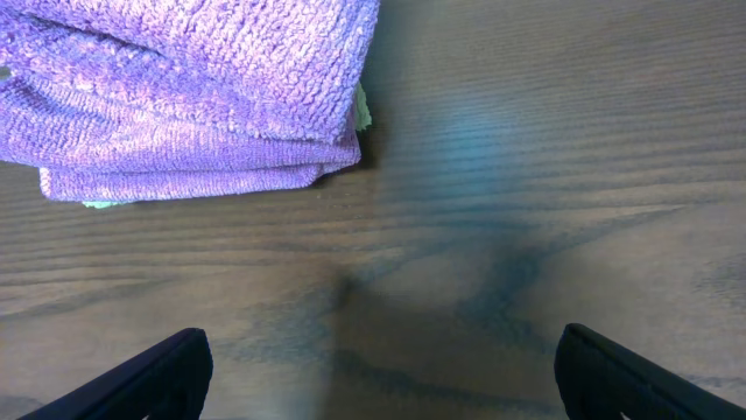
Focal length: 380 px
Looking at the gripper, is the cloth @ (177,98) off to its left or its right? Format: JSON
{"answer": "left"}

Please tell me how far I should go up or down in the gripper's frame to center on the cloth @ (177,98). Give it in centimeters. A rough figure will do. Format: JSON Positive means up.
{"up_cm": 5}

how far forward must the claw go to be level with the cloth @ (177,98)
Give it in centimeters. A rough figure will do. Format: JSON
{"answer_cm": 7}

